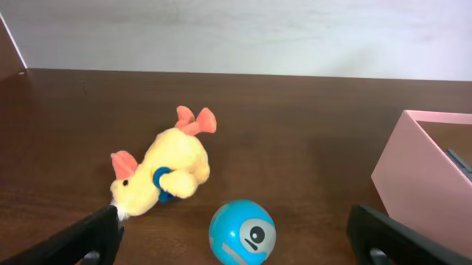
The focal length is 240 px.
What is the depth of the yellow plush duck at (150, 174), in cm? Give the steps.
Physical span ≈ 13.3 cm
Edges: (112, 202), (215, 129)
Span in the image = √((215 − 112)² + (202 − 129)²) = 126 px
Depth = focal length × physical span ÷ span in the image = 240 × 13.3 ÷ 126 = 25.3 cm
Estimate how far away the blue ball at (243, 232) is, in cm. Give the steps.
Physical span ≈ 5.5 cm
Edges: (209, 232), (275, 232)
Span in the image = 275 − 209 = 66 px
Depth = focal length × physical span ÷ span in the image = 240 × 5.5 ÷ 66 = 20.0 cm
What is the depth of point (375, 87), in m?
0.550
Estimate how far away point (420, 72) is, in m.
0.580
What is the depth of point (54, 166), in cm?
32.2
